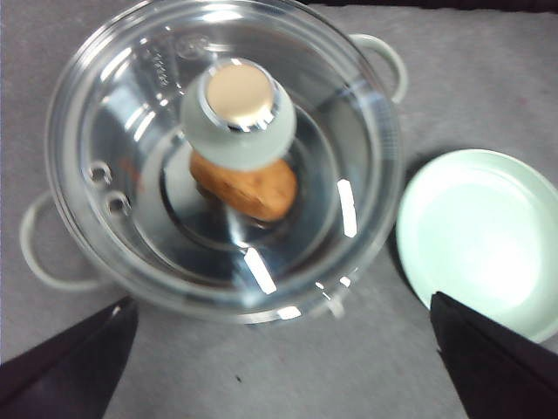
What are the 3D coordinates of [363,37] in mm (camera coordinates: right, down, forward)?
(61, -144, 333)

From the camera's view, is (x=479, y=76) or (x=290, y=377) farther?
(x=479, y=76)

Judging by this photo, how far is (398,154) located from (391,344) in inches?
7.86

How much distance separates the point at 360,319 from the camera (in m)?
0.395

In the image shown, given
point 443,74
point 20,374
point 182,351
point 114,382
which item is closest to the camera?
point 20,374

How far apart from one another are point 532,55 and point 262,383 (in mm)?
510

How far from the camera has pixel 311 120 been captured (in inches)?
15.28

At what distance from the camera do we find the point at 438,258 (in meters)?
0.421

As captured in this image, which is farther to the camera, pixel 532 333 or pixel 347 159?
pixel 532 333

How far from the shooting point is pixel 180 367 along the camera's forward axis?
361 millimetres

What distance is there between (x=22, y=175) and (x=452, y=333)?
41.9 centimetres

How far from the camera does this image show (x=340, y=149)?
0.370 m

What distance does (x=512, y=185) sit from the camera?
0.449 metres

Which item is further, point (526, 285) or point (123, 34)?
point (526, 285)

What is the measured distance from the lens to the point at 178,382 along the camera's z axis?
1.174ft

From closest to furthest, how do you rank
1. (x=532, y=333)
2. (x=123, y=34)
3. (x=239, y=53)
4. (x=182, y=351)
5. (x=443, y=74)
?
(x=123, y=34) < (x=239, y=53) < (x=182, y=351) < (x=532, y=333) < (x=443, y=74)

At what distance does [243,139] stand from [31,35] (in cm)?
34.5

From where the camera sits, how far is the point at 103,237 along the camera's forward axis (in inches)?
10.04

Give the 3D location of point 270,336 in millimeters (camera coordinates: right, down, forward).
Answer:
(-19, 122, 379)

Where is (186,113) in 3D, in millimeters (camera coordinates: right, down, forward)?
(-64, -59, 246)

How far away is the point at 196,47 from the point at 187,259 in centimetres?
17.9

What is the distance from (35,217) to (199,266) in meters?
0.170

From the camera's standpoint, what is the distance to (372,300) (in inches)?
15.83
